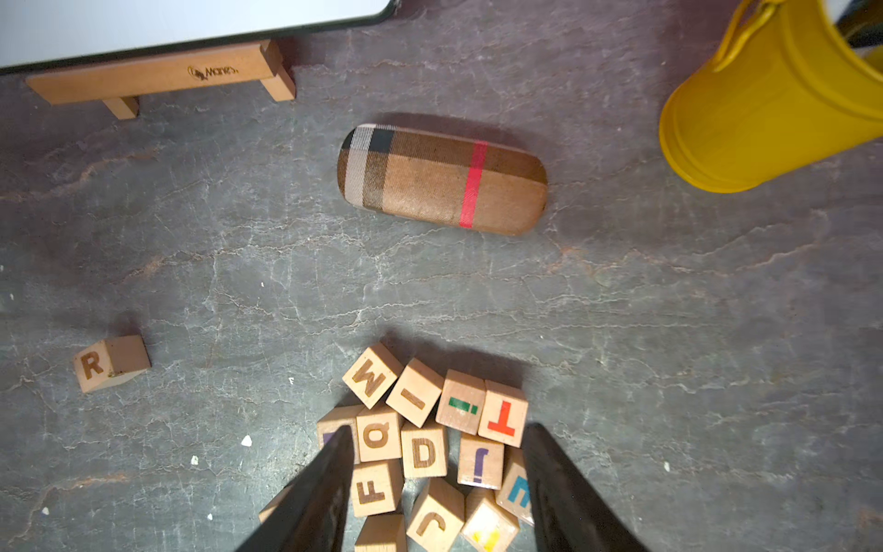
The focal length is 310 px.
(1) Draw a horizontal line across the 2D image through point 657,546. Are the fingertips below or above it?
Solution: above
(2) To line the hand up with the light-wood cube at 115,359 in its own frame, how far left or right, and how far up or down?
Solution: left 26.1 cm and down 8.3 cm
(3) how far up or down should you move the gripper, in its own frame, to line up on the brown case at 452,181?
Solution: up 4.2 cm
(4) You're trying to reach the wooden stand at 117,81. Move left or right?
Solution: left
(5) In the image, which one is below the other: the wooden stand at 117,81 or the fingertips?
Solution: the fingertips
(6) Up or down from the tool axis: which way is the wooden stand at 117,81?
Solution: up
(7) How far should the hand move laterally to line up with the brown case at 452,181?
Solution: right 1.0 cm
